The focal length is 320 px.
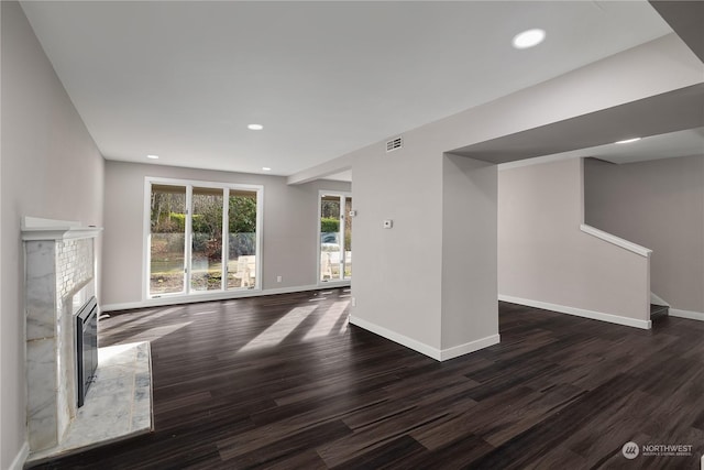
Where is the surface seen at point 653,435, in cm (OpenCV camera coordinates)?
(208, 138, 222)

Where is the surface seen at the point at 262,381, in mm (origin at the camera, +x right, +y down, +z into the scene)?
(-834, 1361, 3006)

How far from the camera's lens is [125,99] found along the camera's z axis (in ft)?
9.92

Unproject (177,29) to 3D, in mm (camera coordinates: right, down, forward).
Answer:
(-1058, -1248, 1960)

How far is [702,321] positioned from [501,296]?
2.88 m

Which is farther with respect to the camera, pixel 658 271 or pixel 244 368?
pixel 658 271

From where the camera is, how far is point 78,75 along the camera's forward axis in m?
2.56

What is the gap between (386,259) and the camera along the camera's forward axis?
425cm

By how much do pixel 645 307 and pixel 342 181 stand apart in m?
6.11

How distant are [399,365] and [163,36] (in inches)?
132

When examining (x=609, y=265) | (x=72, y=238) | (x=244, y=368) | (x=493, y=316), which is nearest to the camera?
(x=72, y=238)

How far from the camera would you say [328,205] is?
7.96 meters

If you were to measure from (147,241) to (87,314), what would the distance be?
11.1ft

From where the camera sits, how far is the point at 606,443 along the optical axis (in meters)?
2.14

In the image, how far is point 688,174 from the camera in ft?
17.6

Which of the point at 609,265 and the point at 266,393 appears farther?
the point at 609,265

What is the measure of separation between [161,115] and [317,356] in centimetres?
309

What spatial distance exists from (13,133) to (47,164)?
77cm

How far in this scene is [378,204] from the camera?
4387 millimetres

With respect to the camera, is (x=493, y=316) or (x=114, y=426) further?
(x=493, y=316)

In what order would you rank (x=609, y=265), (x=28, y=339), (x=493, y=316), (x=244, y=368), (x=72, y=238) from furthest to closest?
(x=609, y=265) → (x=493, y=316) → (x=244, y=368) → (x=72, y=238) → (x=28, y=339)

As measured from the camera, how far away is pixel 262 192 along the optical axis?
23.0 feet

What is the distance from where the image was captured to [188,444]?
213 cm
